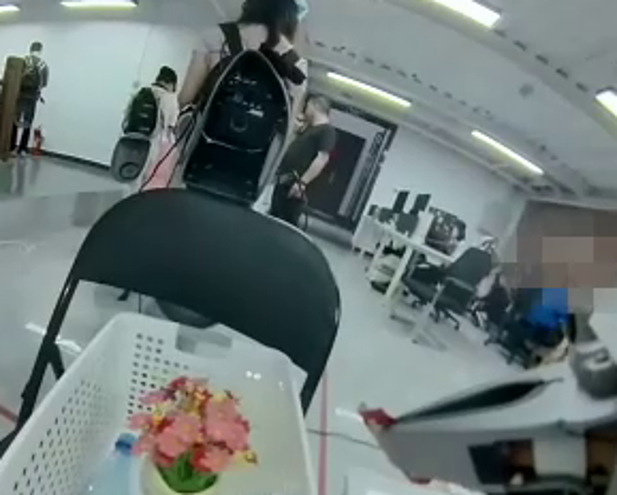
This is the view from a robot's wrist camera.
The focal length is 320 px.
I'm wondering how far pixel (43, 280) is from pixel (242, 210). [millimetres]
~1653 millimetres
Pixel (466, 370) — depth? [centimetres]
~257.7 centimetres
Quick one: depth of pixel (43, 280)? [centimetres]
~145.0 centimetres
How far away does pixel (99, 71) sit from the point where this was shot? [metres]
~3.864 metres
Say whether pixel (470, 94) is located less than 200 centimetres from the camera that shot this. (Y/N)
N
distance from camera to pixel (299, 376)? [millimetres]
~442 millimetres
